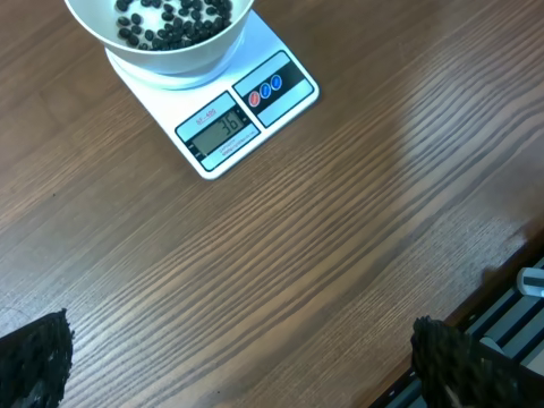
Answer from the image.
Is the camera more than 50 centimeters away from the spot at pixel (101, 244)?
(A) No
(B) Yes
(A)
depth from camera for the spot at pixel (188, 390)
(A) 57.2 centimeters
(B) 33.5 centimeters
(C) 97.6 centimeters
(B)
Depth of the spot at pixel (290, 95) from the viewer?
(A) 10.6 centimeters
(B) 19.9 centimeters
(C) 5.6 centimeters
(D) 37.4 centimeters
(D)
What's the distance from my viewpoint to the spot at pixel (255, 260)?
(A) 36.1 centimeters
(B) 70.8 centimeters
(A)
